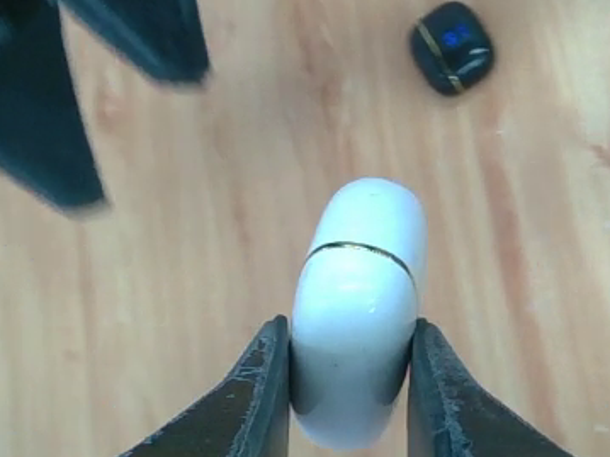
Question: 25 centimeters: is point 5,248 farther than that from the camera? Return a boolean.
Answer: true

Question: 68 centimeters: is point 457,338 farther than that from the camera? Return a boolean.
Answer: false

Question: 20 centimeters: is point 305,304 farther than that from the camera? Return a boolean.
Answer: false

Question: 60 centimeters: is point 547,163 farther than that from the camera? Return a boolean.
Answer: false

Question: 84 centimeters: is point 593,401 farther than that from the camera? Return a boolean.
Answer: false

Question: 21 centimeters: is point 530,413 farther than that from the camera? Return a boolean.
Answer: true

